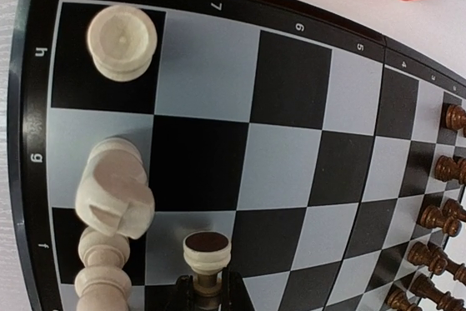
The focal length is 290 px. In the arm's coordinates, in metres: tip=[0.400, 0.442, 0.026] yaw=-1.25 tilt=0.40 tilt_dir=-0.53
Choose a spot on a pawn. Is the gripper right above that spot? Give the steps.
Pawn: at (433, 219)
Where the gripper would land: (207, 287)
Error right in the picture ≈ 0.146 m
Error up in the picture ≈ -0.007 m, after correcting for the viewing angle (in raw pixels, the point is above the landing spot)
Picture right, in the arm's axes = (cos(yaw), sin(yaw)) = (cos(-1.25), sin(-1.25)) = (0.315, -0.949)
Picture up, in the arm's axes = (-sin(yaw), cos(yaw)) = (0.949, 0.315)
Move = error right * picture right + error up * picture up = 0.146 * (0.315, -0.949) + (-0.007) * (0.949, 0.315) = (0.039, -0.141) m
Goal = tip + move = (0.400, 0.442) + (0.039, -0.141) = (0.439, 0.301) m
Length of the move = sqrt(0.039^2 + (-0.141)^2) = 0.146 m
Lined up (within 0.02 m)? 0.146 >= 0.02, so no
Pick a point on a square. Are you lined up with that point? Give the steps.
Square: at (280, 155)
Where the gripper would land: (207, 287)
Error right in the picture ≈ 0.032 m
Error up in the picture ≈ 0.044 m
Picture right, in the arm's axes = (cos(yaw), sin(yaw)) = (cos(-1.25), sin(-1.25)) = (0.315, -0.949)
Picture up, in the arm's axes = (-sin(yaw), cos(yaw)) = (0.949, 0.315)
Move = error right * picture right + error up * picture up = 0.032 * (0.315, -0.949) + 0.044 * (0.949, 0.315) = (0.052, -0.017) m
Goal = tip + move = (0.400, 0.442) + (0.052, -0.017) = (0.452, 0.425) m
Length of the move = sqrt(0.052^2 + (-0.017)^2) = 0.055 m
Lined up (within 0.02 m)? 0.055 >= 0.02, so no
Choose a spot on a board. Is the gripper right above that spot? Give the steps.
Board: at (284, 124)
Where the gripper would land: (207, 287)
Error right in the picture ≈ 0.032 m
Error up in the picture ≈ 0.056 m
Picture right, in the arm's axes = (cos(yaw), sin(yaw)) = (cos(-1.25), sin(-1.25)) = (0.315, -0.949)
Picture up, in the arm's axes = (-sin(yaw), cos(yaw)) = (0.949, 0.315)
Move = error right * picture right + error up * picture up = 0.032 * (0.315, -0.949) + 0.056 * (0.949, 0.315) = (0.063, -0.013) m
Goal = tip + move = (0.400, 0.442) + (0.063, -0.013) = (0.463, 0.429) m
Length of the move = sqrt(0.063^2 + (-0.013)^2) = 0.064 m
Lined up (within 0.02 m)? 0.064 >= 0.02, so no
